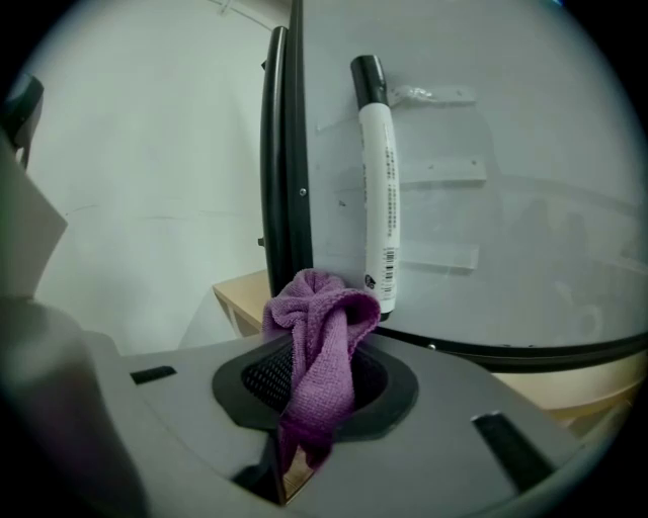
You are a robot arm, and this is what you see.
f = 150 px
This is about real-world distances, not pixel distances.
Prompt: The spot at pixel (239, 219) is how far from the spot at pixel (180, 235)?
Response: 7.6 inches

Prompt: Please give distance of the spot at pixel (193, 295) from the spot at pixel (208, 196).
Response: 11.8 inches

Prompt: Which is closer to where the photo was taken from, the spot at pixel (193, 295) or the spot at pixel (239, 219)?
Response: the spot at pixel (193, 295)

Prompt: what is distance between the spot at pixel (215, 277) and the spot at pixel (219, 305)
Response: 3.7 inches

